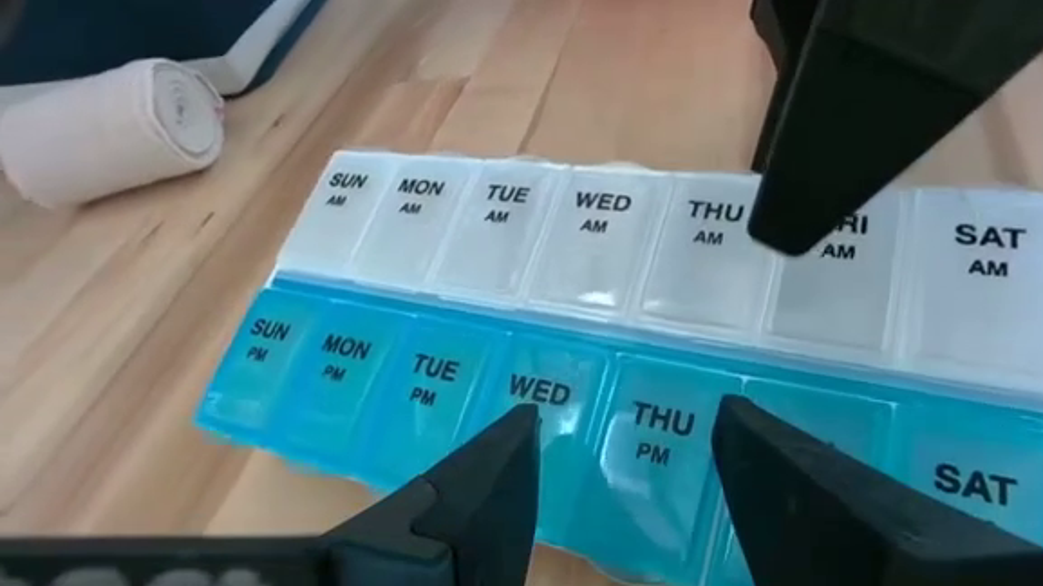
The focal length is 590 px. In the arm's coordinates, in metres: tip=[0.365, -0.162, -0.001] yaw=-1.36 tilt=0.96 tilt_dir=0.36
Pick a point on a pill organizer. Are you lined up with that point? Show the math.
Pill organizer: at (886, 328)
Where the gripper would land if lowered straight down: (643, 449)
Gap right in the picture ≈ 0.049 m
Gap up in the picture ≈ 0.018 m
Picture right, in the arm's axes = (cos(yaw), sin(yaw)) = (cos(-1.36), sin(-1.36)) = (0.209, -0.978)
Picture up, in the arm's axes = (-sin(yaw), cos(yaw)) = (0.978, 0.209)
Move = gap right * picture right + gap up * picture up = 0.049 * (0.209, -0.978) + 0.018 * (0.978, 0.209) = (0.028, -0.044) m
Target = tip + move = (0.365, -0.162) + (0.028, -0.044) = (0.393, -0.206) m
Length of the move = sqrt(0.028^2 + (-0.044)^2) = 0.052 m
Lined up (within 0.02 m)? 0.052 >= 0.02, so no
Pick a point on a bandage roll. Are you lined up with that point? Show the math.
Bandage roll: at (122, 131)
Where the gripper would land if lowered straight down: (643, 449)
Gap right in the picture ≈ -0.199 m
Gap up in the picture ≈ 0.147 m
Picture right, in the arm's axes = (cos(yaw), sin(yaw)) = (cos(-1.36), sin(-1.36)) = (0.209, -0.978)
Picture up, in the arm's axes = (-sin(yaw), cos(yaw)) = (0.978, 0.209)
Move = gap right * picture right + gap up * picture up = -0.199 * (0.209, -0.978) + 0.147 * (0.978, 0.209) = (0.102, 0.225) m
Target = tip + move = (0.365, -0.162) + (0.102, 0.225) = (0.467, 0.063) m
Length of the move = sqrt(0.102^2 + 0.225^2) = 0.247 m
Lined up (within 0.02 m)? 0.247 >= 0.02, so no
